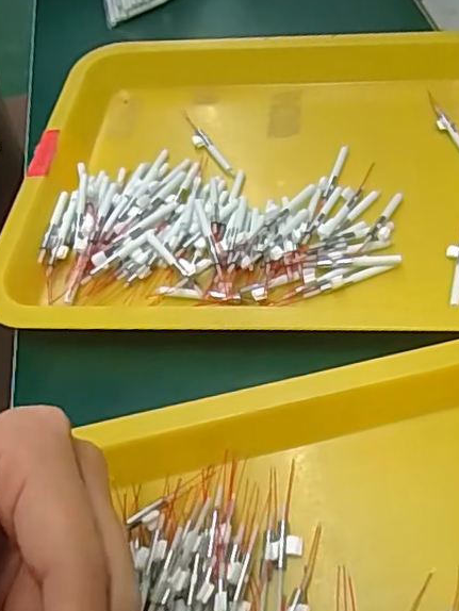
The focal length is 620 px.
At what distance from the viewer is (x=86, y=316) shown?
35.3cm

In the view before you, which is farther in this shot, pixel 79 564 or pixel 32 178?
pixel 32 178

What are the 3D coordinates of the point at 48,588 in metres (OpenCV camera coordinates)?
(-0.043, 0.067, 0.160)

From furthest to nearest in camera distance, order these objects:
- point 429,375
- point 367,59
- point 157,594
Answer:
point 367,59
point 429,375
point 157,594

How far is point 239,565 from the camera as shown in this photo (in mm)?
288

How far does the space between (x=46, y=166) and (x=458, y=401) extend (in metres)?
0.30

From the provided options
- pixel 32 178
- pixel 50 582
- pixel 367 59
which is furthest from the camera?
pixel 367 59

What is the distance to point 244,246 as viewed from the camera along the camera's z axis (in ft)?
1.24

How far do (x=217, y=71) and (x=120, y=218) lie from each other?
0.549 ft

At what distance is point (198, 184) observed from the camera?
42.3cm

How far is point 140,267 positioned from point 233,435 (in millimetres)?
130

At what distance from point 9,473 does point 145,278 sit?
0.23 metres

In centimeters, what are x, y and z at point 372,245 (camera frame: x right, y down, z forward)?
(8.8, -3.7, 37.4)

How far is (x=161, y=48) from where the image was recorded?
48.5 centimetres

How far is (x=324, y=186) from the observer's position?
1.338ft

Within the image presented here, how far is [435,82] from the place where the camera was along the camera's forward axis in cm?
45.8

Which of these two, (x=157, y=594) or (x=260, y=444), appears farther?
(x=260, y=444)

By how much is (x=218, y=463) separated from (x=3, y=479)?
0.17 metres

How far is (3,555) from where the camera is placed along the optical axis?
0.640 ft

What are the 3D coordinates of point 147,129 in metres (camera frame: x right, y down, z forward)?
(-0.064, -0.138, 0.480)

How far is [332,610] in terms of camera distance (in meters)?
0.28

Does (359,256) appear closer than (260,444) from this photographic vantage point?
No

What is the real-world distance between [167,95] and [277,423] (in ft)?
0.99
